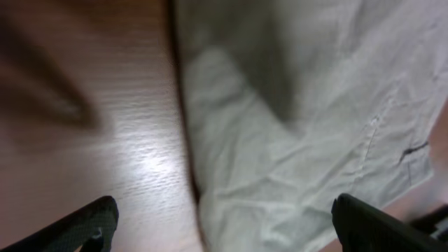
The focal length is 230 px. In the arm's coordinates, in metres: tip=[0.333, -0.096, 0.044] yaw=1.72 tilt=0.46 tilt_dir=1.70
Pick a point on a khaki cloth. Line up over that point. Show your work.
Khaki cloth: pixel (300, 140)
Where the gripper would land: (183, 144)
Gap right in the picture ≈ 0.094 m
Gap up in the picture ≈ -0.019 m
Picture right, in the arm's axes = (cos(yaw), sin(yaw)) = (cos(1.72), sin(1.72)) = (-0.149, 0.989)
Picture up, in the arm's axes = (-sin(yaw), cos(yaw)) = (-0.989, -0.149)
Move = gap right * picture right + gap up * picture up = 0.094 * (-0.149, 0.989) + (-0.019) * (-0.989, -0.149) = (0.005, 0.096) m
Target = tip + move = (0.333, -0.096) + (0.005, 0.096) = (0.338, 0.000) m
Length of the move = sqrt(0.005^2 + 0.096^2) = 0.096 m
Already lined up (within 0.02 m)? 0.096 >= 0.02, so no
